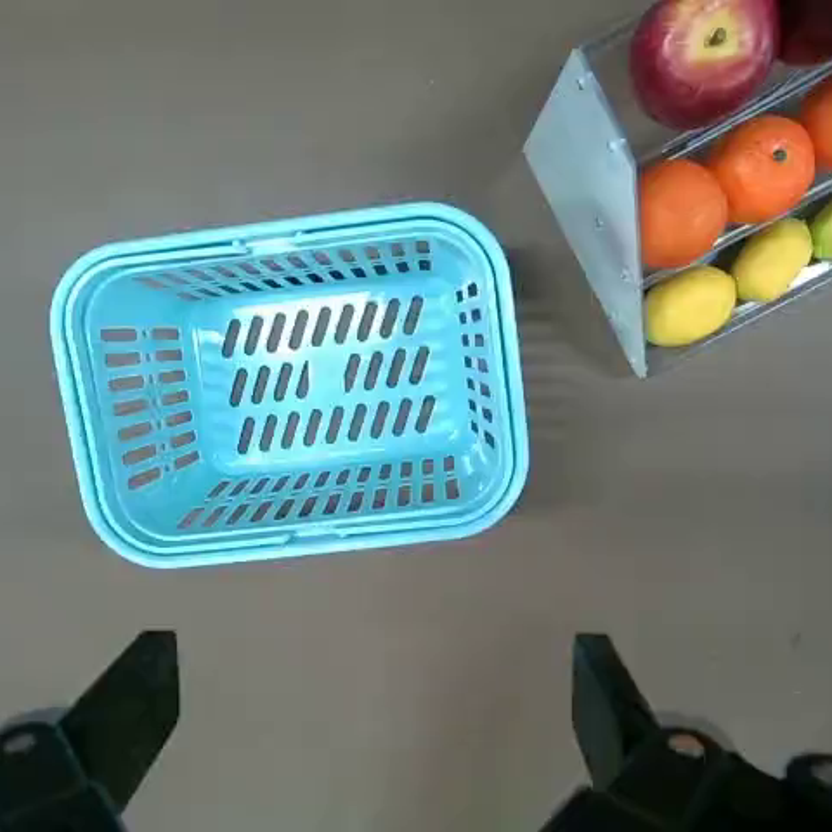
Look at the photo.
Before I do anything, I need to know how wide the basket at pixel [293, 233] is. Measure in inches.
About 12.7 inches.
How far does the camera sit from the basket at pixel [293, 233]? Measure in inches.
About 17.9 inches.
